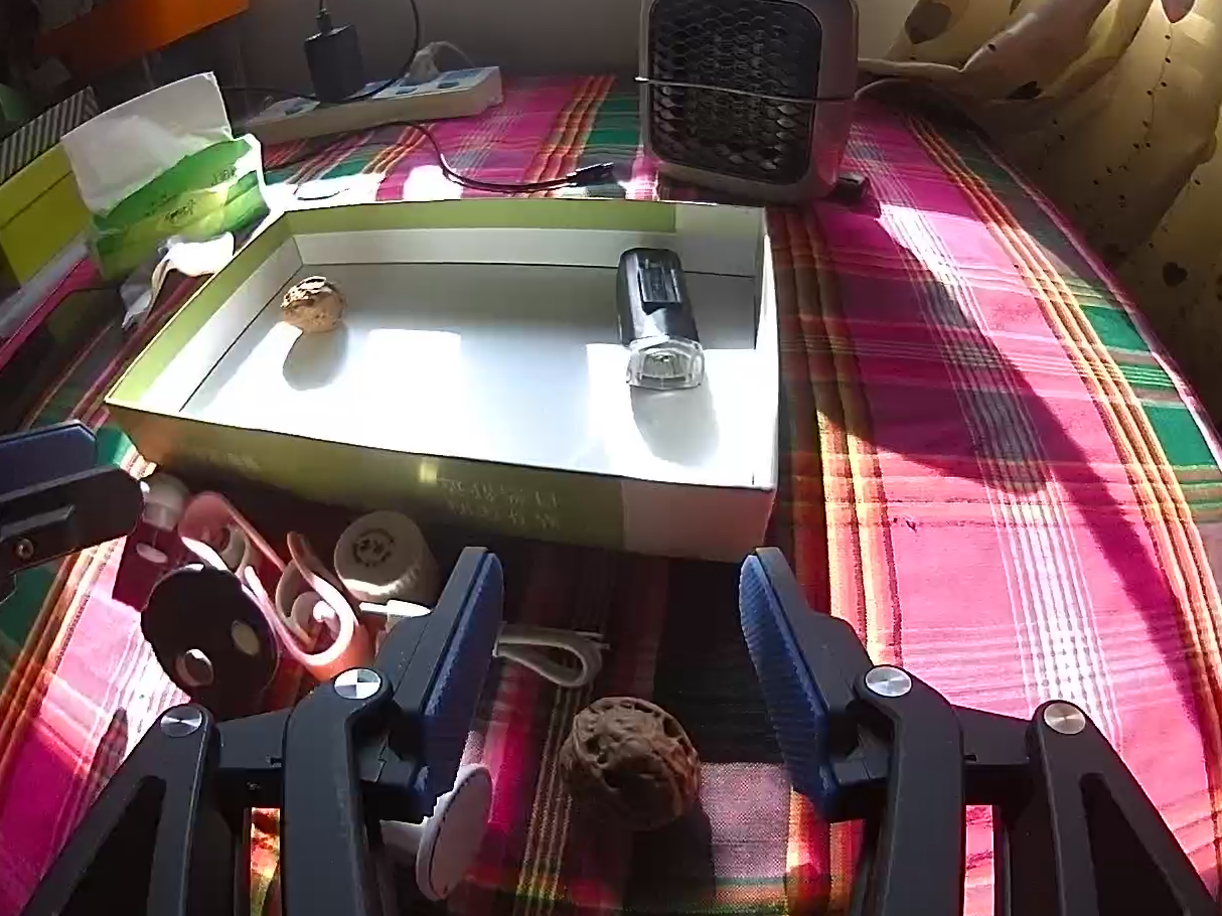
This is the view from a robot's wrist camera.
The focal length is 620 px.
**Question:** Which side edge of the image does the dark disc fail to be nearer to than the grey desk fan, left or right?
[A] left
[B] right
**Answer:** [B] right

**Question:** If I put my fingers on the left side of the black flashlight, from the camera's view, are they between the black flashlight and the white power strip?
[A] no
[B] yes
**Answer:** [B] yes

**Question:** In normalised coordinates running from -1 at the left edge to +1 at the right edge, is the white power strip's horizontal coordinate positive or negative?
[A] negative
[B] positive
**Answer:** [A] negative

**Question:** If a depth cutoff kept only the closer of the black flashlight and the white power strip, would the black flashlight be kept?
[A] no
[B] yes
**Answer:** [B] yes

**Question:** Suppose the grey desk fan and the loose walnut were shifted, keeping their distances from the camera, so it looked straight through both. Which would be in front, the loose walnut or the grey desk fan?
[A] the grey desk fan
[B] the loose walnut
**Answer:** [B] the loose walnut

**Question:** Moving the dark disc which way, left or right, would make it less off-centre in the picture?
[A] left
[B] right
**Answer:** [B] right

